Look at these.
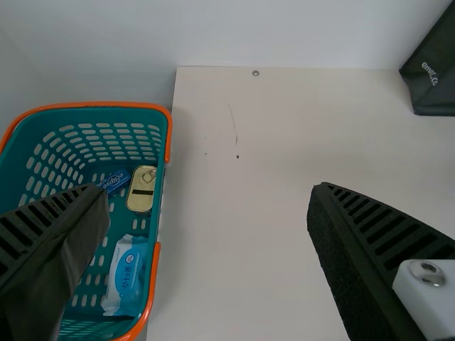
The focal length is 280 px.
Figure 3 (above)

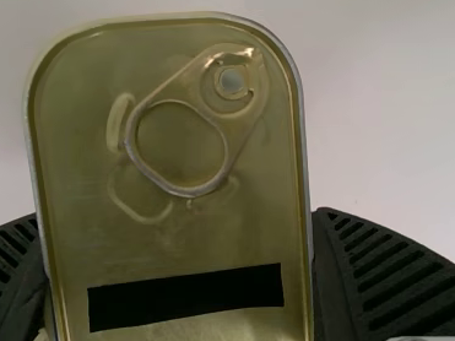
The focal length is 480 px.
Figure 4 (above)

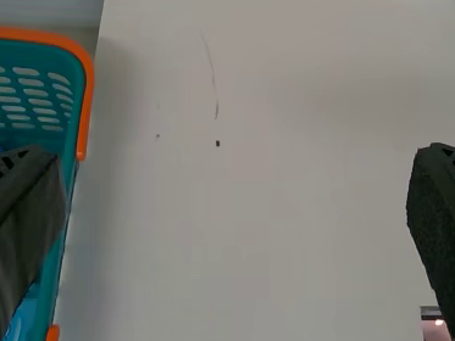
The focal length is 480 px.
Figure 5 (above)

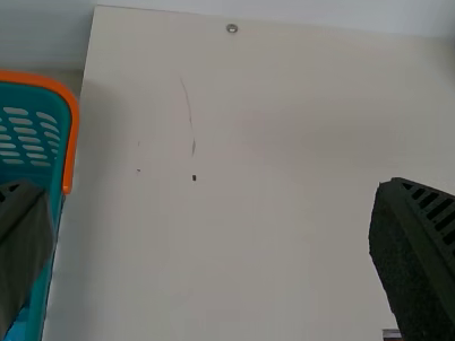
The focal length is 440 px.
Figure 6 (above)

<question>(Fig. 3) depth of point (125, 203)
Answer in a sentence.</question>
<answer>The camera depth at point (125, 203) is 61.0 cm.</answer>
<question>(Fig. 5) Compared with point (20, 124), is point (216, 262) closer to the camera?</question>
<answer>yes</answer>
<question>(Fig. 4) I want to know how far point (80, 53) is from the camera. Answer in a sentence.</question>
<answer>Looking through the camera, point (80, 53) is about 9.6 cm away.</answer>
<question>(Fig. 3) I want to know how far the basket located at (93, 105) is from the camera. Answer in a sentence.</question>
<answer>The camera sees the basket located at (93, 105) at a depth of 50.0 cm.</answer>
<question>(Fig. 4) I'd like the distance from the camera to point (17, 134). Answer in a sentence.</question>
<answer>Along the camera's viewing axis, point (17, 134) is 22.2 cm out.</answer>
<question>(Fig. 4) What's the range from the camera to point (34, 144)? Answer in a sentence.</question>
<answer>The distance from the camera to point (34, 144) is 9.6 cm.</answer>
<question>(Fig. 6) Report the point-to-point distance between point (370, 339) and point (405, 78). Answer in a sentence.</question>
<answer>Measured in 3D, the distance from point (370, 339) to point (405, 78) is 32.7 cm.</answer>
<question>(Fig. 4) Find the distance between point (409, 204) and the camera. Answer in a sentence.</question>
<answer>As far as I can tell, point (409, 204) is 27.2 cm from the camera.</answer>
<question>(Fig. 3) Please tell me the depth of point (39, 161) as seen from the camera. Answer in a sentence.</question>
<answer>The depth of point (39, 161) is 49.9 cm.</answer>
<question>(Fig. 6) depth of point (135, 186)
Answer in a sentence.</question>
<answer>The camera's distance to point (135, 186) comes out to 45.9 cm.</answer>
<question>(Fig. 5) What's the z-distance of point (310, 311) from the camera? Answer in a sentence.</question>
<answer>The depth of point (310, 311) is 42.8 cm.</answer>
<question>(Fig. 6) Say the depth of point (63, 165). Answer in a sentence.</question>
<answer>The estimated depth of point (63, 165) from the camera is 39.1 cm.</answer>
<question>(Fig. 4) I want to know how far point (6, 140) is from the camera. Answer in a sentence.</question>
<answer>The depth of point (6, 140) is 22.0 cm.</answer>
